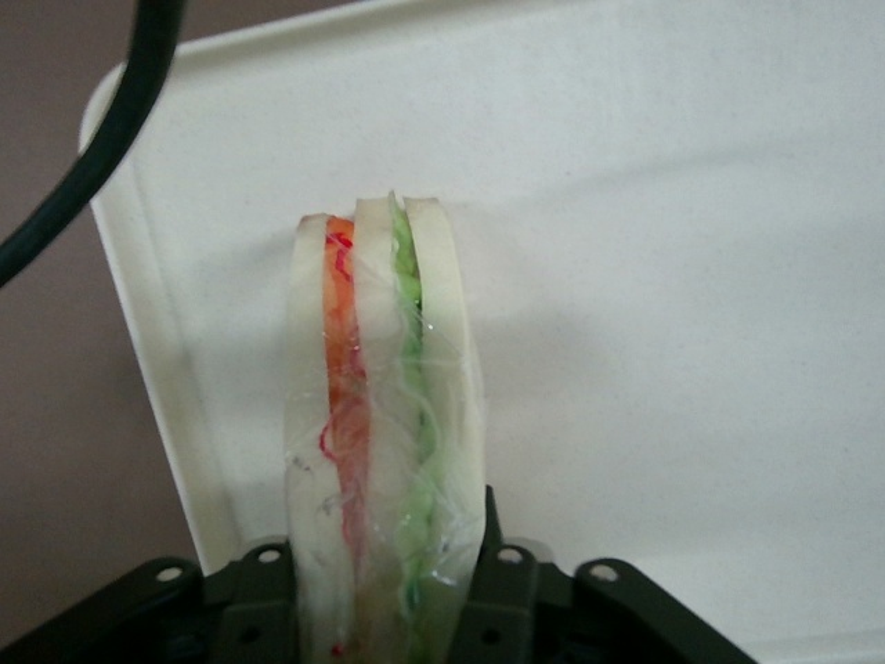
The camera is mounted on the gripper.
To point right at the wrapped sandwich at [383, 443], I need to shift 1 mm to the left and 38 mm up.
